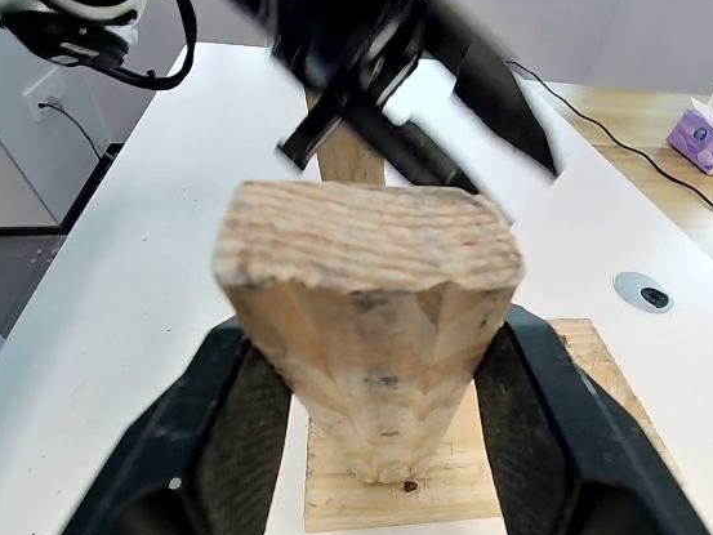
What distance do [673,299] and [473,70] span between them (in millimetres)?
357

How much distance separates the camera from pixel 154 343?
12.28 inches

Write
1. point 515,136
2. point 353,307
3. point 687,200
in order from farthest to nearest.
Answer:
point 687,200 → point 515,136 → point 353,307

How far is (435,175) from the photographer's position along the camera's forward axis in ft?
0.484

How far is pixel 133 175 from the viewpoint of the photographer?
49.2cm

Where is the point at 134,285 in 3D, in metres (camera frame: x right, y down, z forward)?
(-0.197, 0.017, 0.359)

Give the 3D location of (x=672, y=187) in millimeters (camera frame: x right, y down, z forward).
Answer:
(459, -116, 559)

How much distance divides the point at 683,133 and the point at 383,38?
745 mm

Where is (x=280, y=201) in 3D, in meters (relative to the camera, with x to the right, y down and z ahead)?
(-0.013, -0.012, 0.072)

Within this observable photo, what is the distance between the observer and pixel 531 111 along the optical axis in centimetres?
14.8

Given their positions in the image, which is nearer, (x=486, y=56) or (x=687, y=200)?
(x=486, y=56)

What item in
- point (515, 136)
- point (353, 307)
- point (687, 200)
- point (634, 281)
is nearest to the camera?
point (353, 307)

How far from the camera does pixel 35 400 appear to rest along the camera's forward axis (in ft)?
0.896

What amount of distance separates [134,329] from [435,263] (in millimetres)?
326

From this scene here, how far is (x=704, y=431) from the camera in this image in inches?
10.61

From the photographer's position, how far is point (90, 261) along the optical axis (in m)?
0.381

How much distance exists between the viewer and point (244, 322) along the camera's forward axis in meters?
0.067

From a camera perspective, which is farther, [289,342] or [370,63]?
[370,63]

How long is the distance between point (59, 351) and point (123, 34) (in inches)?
9.01

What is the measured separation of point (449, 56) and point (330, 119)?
0.055 meters

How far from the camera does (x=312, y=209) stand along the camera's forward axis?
2.78 inches

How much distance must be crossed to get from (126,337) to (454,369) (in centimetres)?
31.5

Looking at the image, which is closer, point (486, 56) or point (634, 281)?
point (486, 56)
